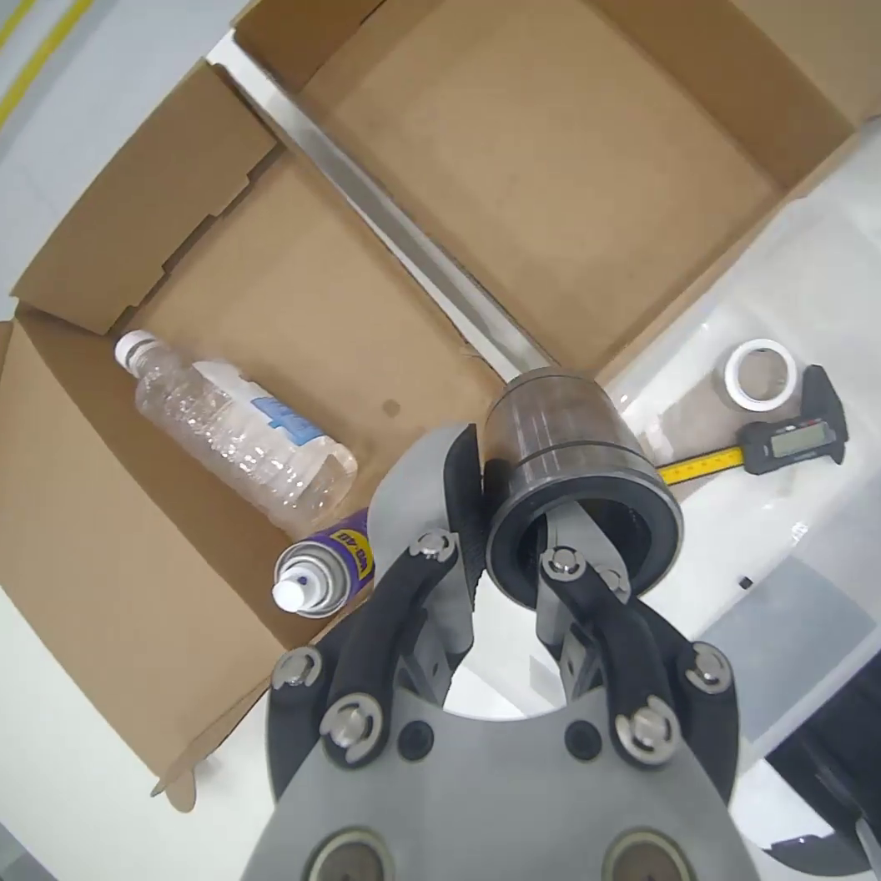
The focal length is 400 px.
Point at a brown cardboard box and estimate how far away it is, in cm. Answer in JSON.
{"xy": [597, 157], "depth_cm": 27.4}
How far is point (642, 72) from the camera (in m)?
0.265
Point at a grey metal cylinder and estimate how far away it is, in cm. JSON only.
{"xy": [557, 439], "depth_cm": 11.7}
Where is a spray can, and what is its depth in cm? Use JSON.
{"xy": [324, 570], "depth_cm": 20.8}
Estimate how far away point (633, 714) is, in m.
0.061
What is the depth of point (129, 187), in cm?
24.2
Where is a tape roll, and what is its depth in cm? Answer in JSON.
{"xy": [731, 375], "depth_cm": 26.8}
